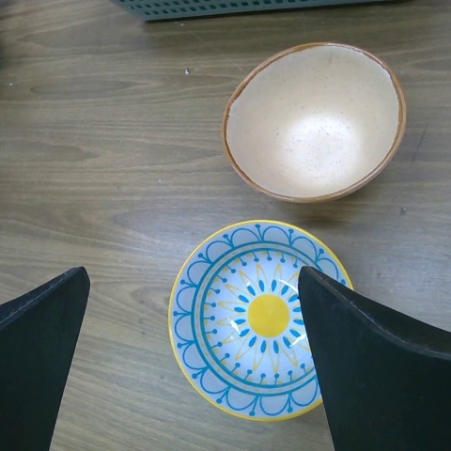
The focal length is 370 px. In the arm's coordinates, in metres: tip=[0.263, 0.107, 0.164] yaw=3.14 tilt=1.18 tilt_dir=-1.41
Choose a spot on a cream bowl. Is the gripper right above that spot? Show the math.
Cream bowl: pixel (315, 117)
Spot straight below the gripper: (269, 301)
Offset right in the image: about 0.046 m
Offset up in the image: about 0.140 m
Image right, in the arm's axes = (cos(yaw), sin(yaw)) = (cos(3.14), sin(3.14)) = (-1.000, 0.002)
Image up, in the arm's axes = (-sin(yaw), cos(yaw)) = (-0.002, -1.000)
Move = offset right * image right + offset up * image up = 0.046 * (-1.000, 0.002) + 0.140 * (-0.002, -1.000) = (-0.046, -0.140) m
Target = tip + move = (0.263, 0.107) + (-0.046, -0.140) = (0.217, -0.033) m
Distance to move = sqrt((-0.046)^2 + (-0.140)^2) = 0.147 m
Lined up (within 0.02 m)? 0.147 >= 0.02, so no
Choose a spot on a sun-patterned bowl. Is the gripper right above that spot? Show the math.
Sun-patterned bowl: pixel (236, 324)
Spot straight below the gripper: (269, 301)
Offset right in the image: about -0.027 m
Offset up in the image: about -0.015 m
Image right, in the arm's axes = (cos(yaw), sin(yaw)) = (cos(3.14), sin(3.14)) = (-1.000, 0.002)
Image up, in the arm's axes = (-sin(yaw), cos(yaw)) = (-0.002, -1.000)
Move = offset right * image right + offset up * image up = -0.027 * (-1.000, 0.002) + (-0.015) * (-0.002, -1.000) = (0.027, 0.015) m
Target = tip + move = (0.263, 0.107) + (0.027, 0.015) = (0.290, 0.122) m
Distance to move = sqrt(0.027^2 + 0.015^2) = 0.031 m
Lined up (within 0.02 m)? 0.031 >= 0.02, so no
